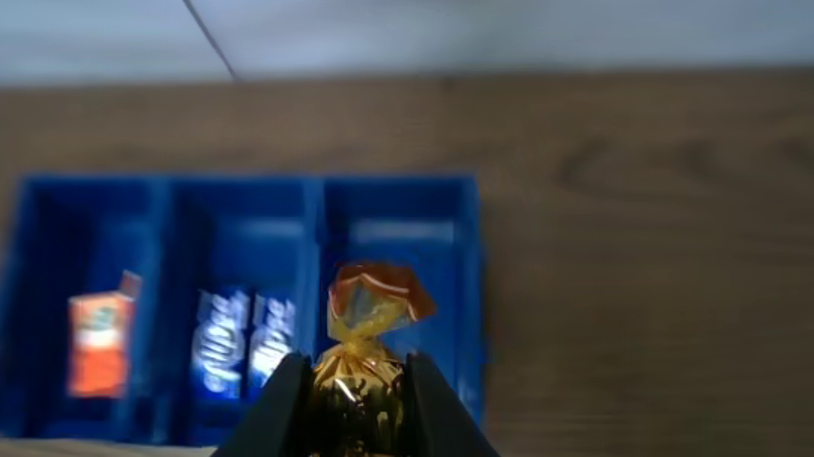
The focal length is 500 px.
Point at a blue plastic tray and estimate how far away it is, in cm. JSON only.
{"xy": [261, 233], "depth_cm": 37.0}
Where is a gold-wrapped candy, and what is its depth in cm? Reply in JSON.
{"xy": [379, 300], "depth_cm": 9.5}
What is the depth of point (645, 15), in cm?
32.2
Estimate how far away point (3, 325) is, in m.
0.298
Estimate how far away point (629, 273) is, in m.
0.346
